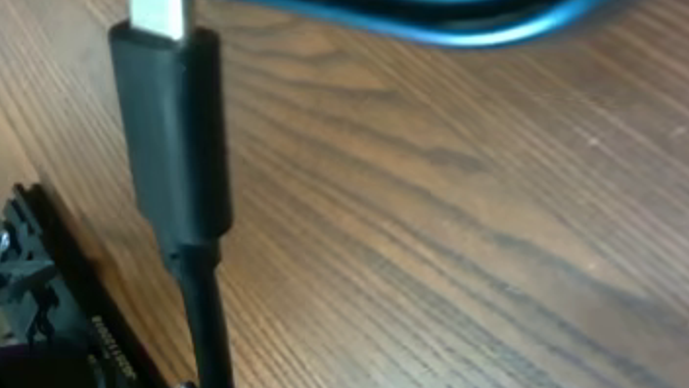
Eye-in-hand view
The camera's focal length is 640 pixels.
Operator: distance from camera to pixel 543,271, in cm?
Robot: 23.9 centimeters
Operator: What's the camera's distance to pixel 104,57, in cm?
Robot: 38.2 centimeters
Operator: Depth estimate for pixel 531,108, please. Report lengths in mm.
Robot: 242 millimeters
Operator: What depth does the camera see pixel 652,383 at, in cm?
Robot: 22.0 centimeters
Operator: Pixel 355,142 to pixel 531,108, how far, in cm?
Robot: 7.4 centimeters
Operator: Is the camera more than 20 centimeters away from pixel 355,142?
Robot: Yes
